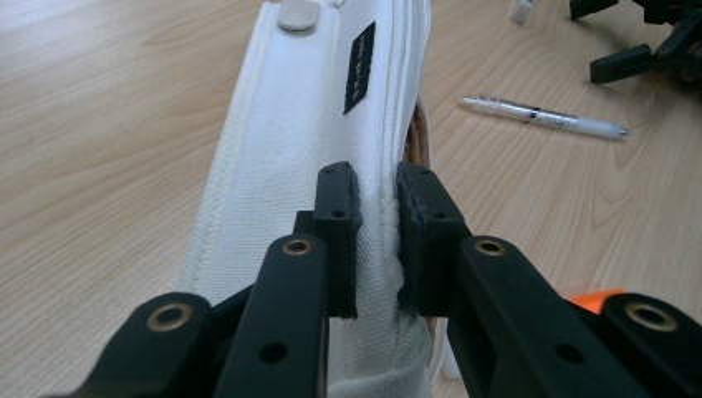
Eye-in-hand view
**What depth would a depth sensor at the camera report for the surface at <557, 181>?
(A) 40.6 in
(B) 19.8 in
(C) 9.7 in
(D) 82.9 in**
(C)

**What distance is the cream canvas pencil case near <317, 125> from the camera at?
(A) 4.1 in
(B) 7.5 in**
(B)

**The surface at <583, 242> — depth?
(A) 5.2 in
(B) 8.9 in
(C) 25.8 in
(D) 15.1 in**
(B)

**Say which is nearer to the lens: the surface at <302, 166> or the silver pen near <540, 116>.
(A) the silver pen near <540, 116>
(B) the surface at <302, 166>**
(B)

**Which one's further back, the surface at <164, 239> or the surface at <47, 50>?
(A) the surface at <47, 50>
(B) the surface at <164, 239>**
(A)

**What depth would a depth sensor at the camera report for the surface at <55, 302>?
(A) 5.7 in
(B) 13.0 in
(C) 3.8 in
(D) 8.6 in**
(A)

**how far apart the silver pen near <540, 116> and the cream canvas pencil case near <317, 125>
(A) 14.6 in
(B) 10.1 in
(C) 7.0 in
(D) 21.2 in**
(C)

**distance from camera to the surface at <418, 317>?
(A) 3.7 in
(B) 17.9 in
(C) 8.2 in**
(A)

